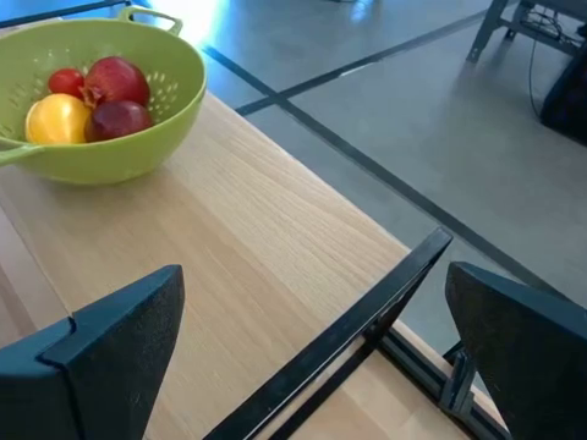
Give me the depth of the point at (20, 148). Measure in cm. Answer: Maybe 19.2 centimeters.
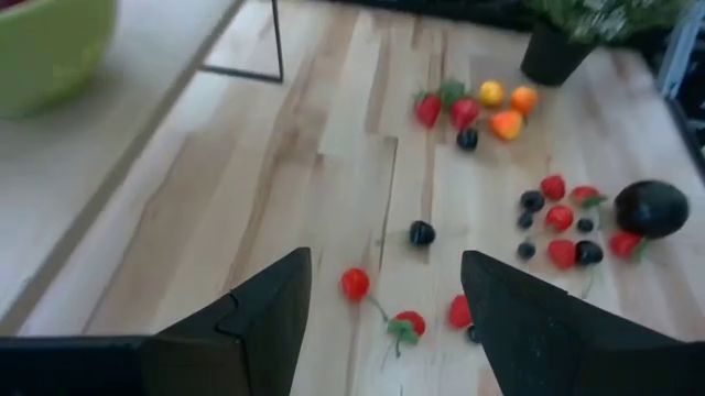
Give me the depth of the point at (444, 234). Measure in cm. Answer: Maybe 35.2 centimeters.
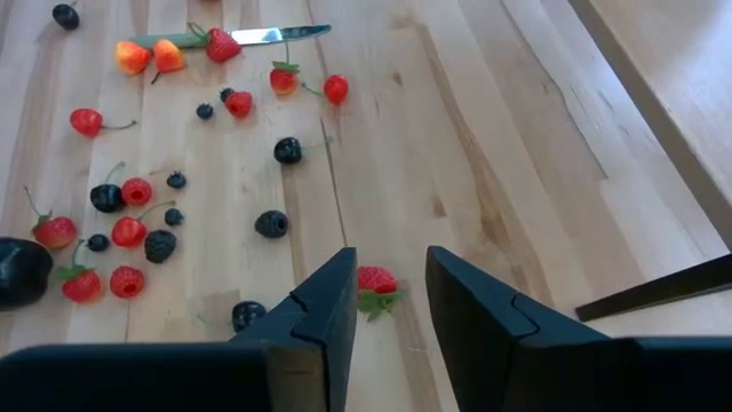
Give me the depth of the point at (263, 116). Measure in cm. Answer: Maybe 35.9 centimeters.
